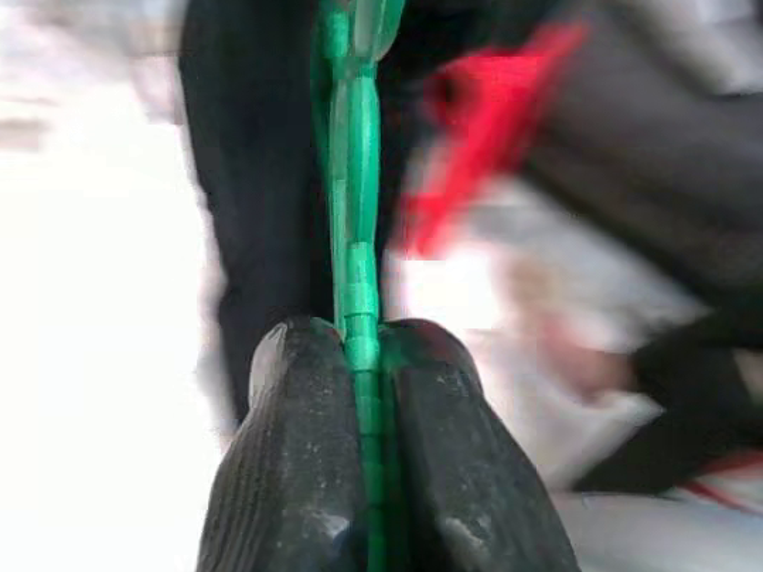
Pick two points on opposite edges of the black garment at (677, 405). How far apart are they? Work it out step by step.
True size ≈ 19.8 cm
Endpoints: (646, 346), (708, 465)
Apparent size = √((708 − 646)² + (465 − 346)²) = 134 px
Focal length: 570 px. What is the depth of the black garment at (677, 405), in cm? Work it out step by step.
Depth = focal length × true size ÷ apparent size = 570 × 19.8 ÷ 134 = 84.2 cm
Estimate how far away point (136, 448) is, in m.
0.891
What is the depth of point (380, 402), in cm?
7.9
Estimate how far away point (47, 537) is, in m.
0.798
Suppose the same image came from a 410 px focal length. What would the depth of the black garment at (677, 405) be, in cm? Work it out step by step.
Depth = focal length × true size ÷ apparent size = 410 × 19.8 ÷ 134 = 60.6 cm
